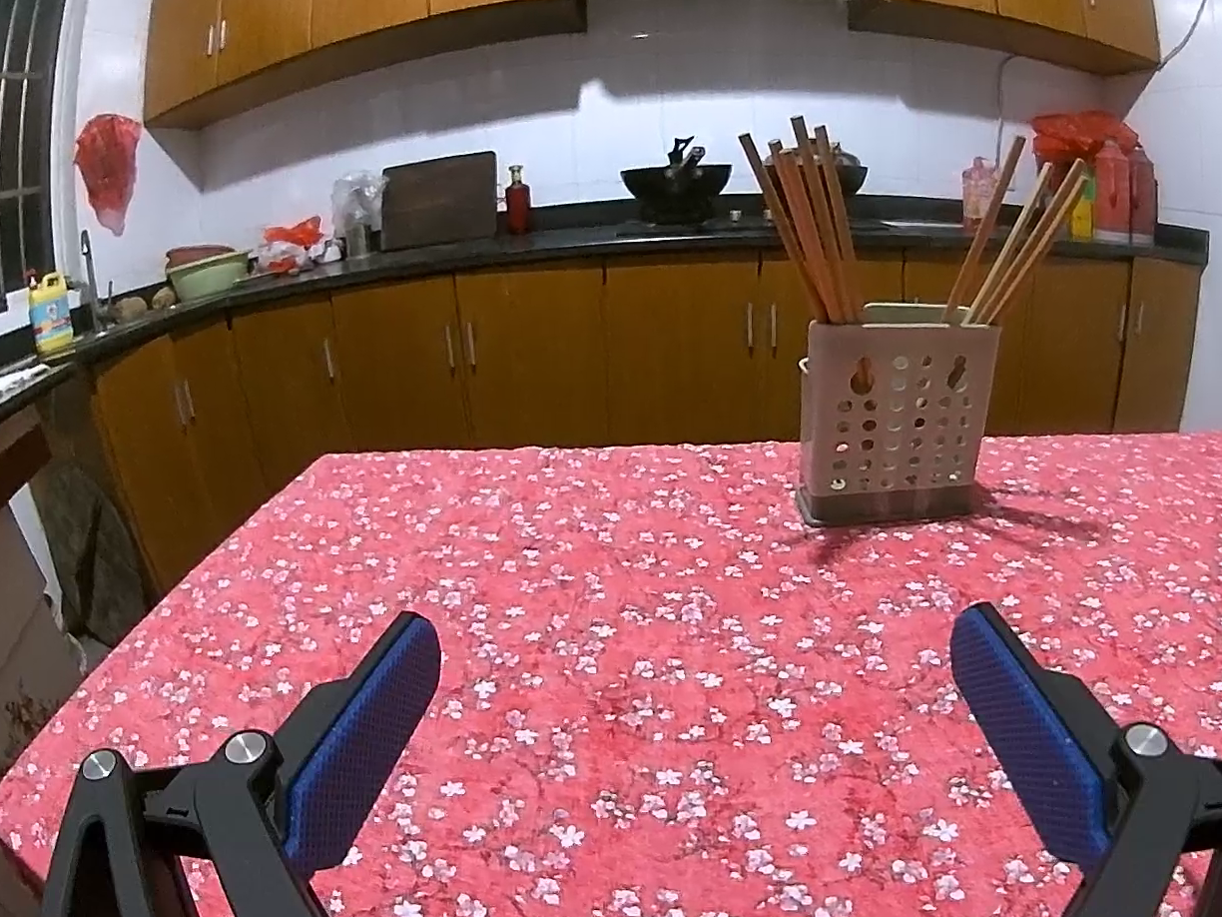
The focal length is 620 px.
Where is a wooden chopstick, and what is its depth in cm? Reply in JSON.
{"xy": [999, 267], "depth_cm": 36.8}
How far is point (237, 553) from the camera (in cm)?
38.2
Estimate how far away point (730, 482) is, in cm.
49.4
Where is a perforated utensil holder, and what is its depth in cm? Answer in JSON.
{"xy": [895, 398], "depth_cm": 39.1}
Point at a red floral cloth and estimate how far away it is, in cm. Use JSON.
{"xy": [695, 817], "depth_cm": 21.1}
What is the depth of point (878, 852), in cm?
18.8
